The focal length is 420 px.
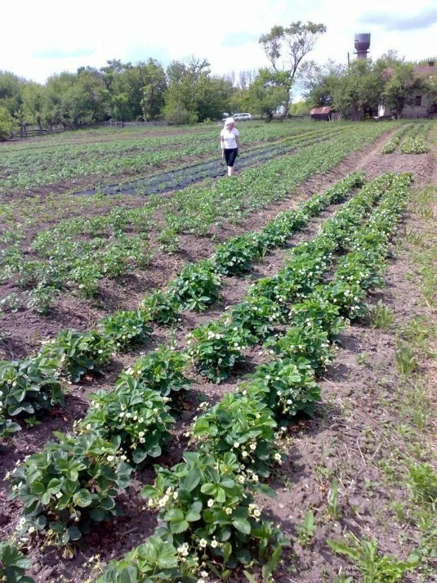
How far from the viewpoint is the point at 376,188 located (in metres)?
12.6

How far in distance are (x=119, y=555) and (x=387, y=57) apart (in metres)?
72.8

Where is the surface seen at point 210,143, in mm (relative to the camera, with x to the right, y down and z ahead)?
(-515, -10193, 29188)

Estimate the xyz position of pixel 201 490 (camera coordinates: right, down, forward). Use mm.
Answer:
(-95, 1137, 2424)

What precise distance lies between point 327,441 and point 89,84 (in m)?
72.8

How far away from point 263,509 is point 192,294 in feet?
10.8

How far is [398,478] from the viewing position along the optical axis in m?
3.13

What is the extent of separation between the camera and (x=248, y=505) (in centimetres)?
258

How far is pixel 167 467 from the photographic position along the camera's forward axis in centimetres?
319

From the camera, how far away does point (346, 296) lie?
5289 mm

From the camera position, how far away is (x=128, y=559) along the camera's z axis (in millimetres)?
2230

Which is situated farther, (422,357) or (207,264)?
(207,264)

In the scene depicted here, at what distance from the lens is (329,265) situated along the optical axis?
24.2 feet

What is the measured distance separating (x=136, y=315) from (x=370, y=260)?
146 inches

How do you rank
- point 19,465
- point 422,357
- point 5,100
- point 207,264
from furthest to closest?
point 5,100 → point 207,264 → point 422,357 → point 19,465

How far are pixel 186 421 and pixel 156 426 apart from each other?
0.60 meters

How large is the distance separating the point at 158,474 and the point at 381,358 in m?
2.98

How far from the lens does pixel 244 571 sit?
2324mm

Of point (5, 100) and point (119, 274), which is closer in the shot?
point (119, 274)

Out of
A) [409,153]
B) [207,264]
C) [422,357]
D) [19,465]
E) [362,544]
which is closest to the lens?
[362,544]

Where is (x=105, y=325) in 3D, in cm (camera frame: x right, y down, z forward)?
(-128, 38, 482)

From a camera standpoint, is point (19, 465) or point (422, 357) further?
point (422, 357)

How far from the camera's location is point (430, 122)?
48000 millimetres
